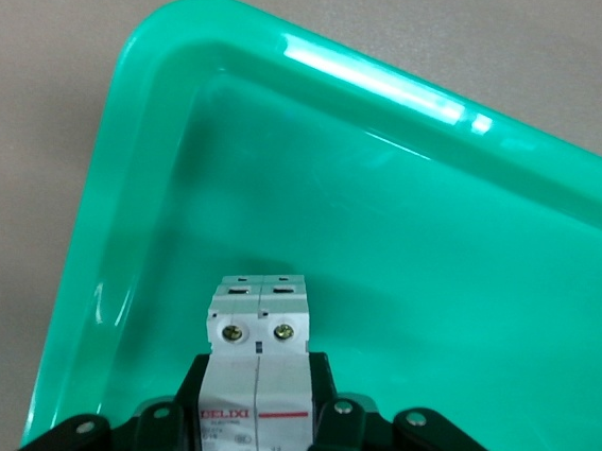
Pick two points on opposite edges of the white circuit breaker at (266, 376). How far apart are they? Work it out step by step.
True span ≈ 3.5 cm
Edges: (204, 378), (309, 376)
Span in pixels = sqrt((309 - 204)^2 + (378 - 376)^2) = 105 px
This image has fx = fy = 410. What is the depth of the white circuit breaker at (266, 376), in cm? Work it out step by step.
Distance = focal length * true span / span in pixels = 410 * 3.5 / 105 = 13.7 cm
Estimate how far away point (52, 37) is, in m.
0.170
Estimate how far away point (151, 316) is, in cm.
20.5
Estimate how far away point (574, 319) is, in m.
0.199
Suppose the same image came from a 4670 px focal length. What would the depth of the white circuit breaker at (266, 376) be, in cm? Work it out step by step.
Distance = focal length * true span / span in pixels = 4670 * 3.5 / 105 = 155.7 cm
